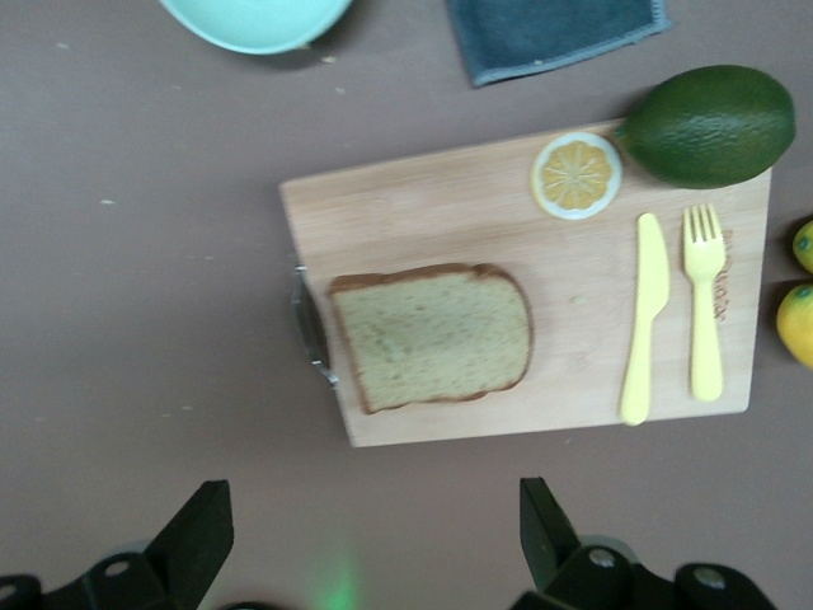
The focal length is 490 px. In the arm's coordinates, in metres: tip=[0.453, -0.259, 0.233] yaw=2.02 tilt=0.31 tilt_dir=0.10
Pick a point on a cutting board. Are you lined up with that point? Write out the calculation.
Cutting board: at (450, 206)
Spot straight below the gripper: (422, 273)
Error right in the picture ≈ 0.019 m
Error up in the picture ≈ 0.046 m
Picture right, in the arm's axes = (cos(yaw), sin(yaw)) = (cos(2.02), sin(2.02)) = (-0.434, 0.901)
Picture up, in the arm's axes = (-sin(yaw), cos(yaw)) = (-0.901, -0.434)
Move = error right × picture right + error up × picture up = 0.019 × (-0.434, 0.901) + 0.046 × (-0.901, -0.434) = (-0.050, -0.003) m
Goal = tip + move = (0.453, -0.259) + (-0.050, -0.003) = (0.403, -0.262) m
Length of the move = √((-0.050)² + (-0.003)²) = 0.050 m
Lined up (within 0.02 m)? 0.050 ≥ 0.02, so no
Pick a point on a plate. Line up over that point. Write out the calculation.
Plate: at (244, 26)
Spot straight below the gripper: (422, 273)
Error right in the picture ≈ -0.110 m
Error up in the picture ≈ 0.161 m
Picture right, in the arm's axes = (cos(yaw), sin(yaw)) = (cos(2.02), sin(2.02)) = (-0.434, 0.901)
Picture up, in the arm's axes = (-sin(yaw), cos(yaw)) = (-0.901, -0.434)
Move = error right × picture right + error up × picture up = -0.110 × (-0.434, 0.901) + 0.161 × (-0.901, -0.434) = (-0.097, -0.169) m
Goal = tip + move = (0.453, -0.259) + (-0.097, -0.169) = (0.356, -0.428) m
Length of the move = √((-0.097)² + (-0.169)²) = 0.195 m
Lined up already (within 0.02 m)? 0.195 ≥ 0.02, so no
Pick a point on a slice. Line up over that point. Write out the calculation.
Slice: at (438, 333)
Spot straight below the gripper: (422, 273)
Error right in the picture ≈ 0.013 m
Error up in the picture ≈ -0.047 m
Picture right, in the arm's axes = (cos(yaw), sin(yaw)) = (cos(2.02), sin(2.02)) = (-0.434, 0.901)
Picture up, in the arm's axes = (-sin(yaw), cos(yaw)) = (-0.901, -0.434)
Move = error right × picture right + error up × picture up = 0.013 × (-0.434, 0.901) + (-0.047) × (-0.901, -0.434) = (0.037, 0.032) m
Goal = tip + move = (0.453, -0.259) + (0.037, 0.032) = (0.490, -0.227) m
Length of the move = √(0.037² + 0.032²) = 0.049 m
Lined up already (within 0.02 m)? 0.049 ≥ 0.02, so no
